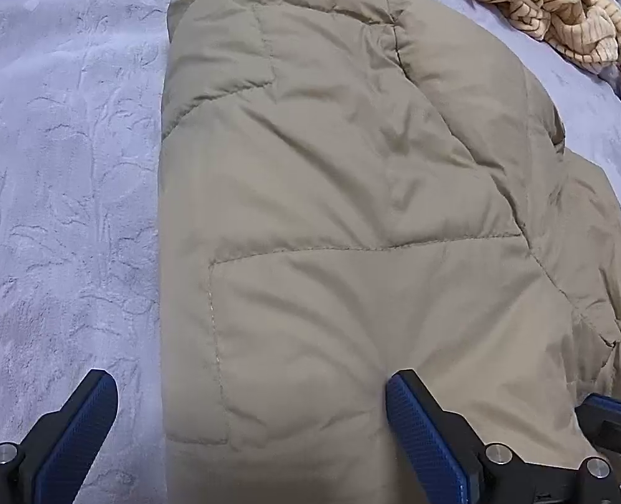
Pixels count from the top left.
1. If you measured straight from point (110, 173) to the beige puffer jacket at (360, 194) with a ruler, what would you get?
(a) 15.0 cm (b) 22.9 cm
a
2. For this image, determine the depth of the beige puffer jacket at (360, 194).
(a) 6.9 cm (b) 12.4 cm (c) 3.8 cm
b
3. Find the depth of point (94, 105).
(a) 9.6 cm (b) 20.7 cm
b
